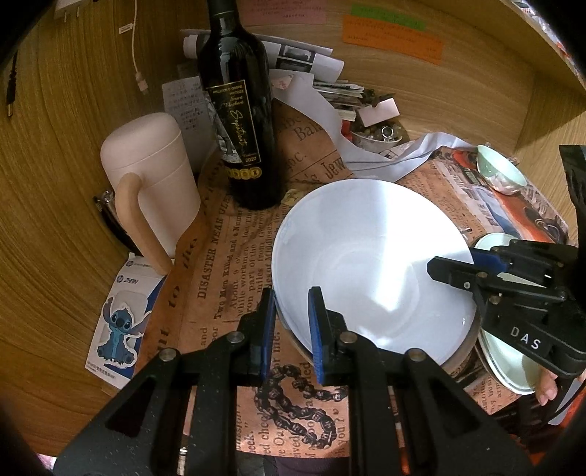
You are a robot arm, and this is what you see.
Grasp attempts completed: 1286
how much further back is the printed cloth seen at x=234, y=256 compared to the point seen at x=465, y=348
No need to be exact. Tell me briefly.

Close to 0.14 metres.

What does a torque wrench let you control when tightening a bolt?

The amount of torque applied

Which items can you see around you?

I can see a large pale bowl, a dark bottle, a light-coloured mug, a card with a blue cartoon character, a dark chain-like object, smaller bowls and some papers.

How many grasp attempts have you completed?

I have completed 1286 grasp attempts.

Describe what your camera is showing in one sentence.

Black gripper fingers reach toward a large, pale bowl on a surface covered with brown printed material, with a dark bottle, a light-coloured mug and other items around it.

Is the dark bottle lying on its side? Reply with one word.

No

